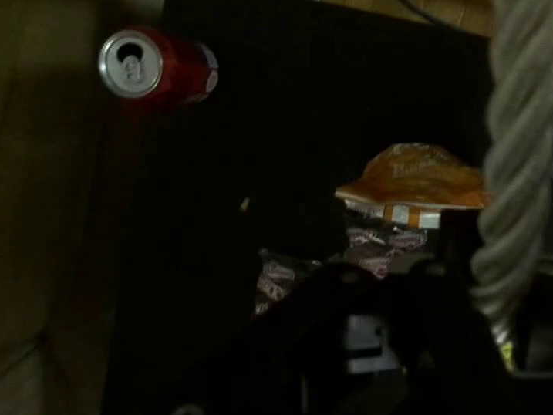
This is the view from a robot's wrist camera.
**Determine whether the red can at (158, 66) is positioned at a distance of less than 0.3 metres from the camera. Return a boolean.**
False

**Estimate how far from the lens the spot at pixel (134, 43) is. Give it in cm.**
Approximately 47.5 centimetres.

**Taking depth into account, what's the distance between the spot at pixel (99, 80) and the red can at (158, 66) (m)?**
Approximately 0.265 metres.

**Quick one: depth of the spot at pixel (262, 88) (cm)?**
Approximately 57.4 centimetres.

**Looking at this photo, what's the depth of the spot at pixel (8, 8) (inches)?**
Approximately 24.3 inches.

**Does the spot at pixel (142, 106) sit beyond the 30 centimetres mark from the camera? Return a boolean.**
True

